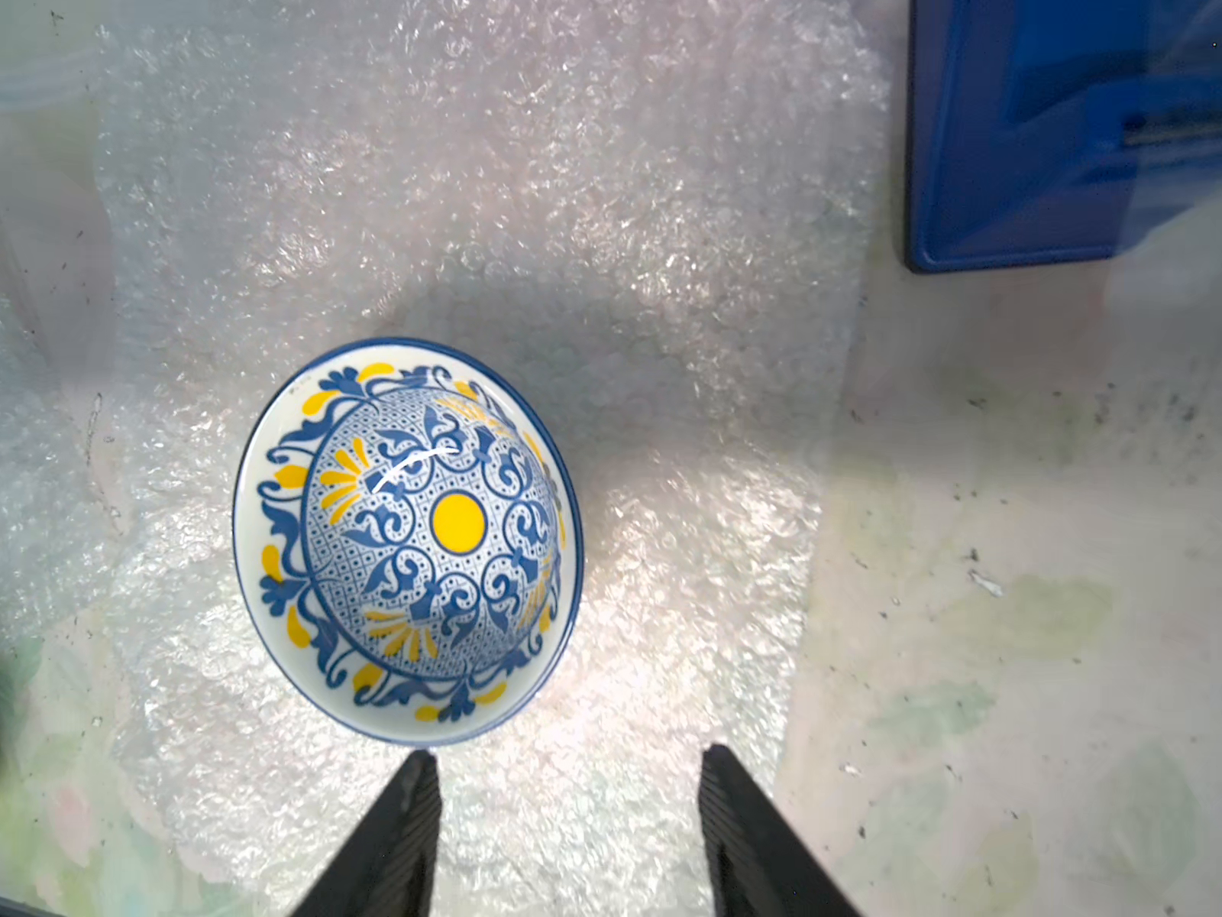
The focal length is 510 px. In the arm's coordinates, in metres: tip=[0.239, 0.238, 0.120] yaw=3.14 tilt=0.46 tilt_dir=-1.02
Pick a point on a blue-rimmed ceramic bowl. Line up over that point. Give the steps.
Blue-rimmed ceramic bowl: pixel (409, 562)
Where the gripper would land: (627, 586)
Error right in the picture ≈ -0.080 m
Error up in the picture ≈ 0.010 m
Picture right, in the arm's axes = (cos(yaw), sin(yaw)) = (cos(3.14), sin(3.14)) = (-1.000, 0.002)
Picture up, in the arm's axes = (-sin(yaw), cos(yaw)) = (-0.002, -1.000)
Move = error right × picture right + error up × picture up = -0.080 × (-1.000, 0.002) + 0.010 × (-0.002, -1.000) = (0.080, -0.010) m
Target = tip + move = (0.239, 0.238) + (0.080, -0.010) = (0.319, 0.228) m
Distance to move = √(0.080² + (-0.010)²) = 0.081 m
Lined up before the move (within 0.02 m)? 0.081 ≥ 0.02, so no
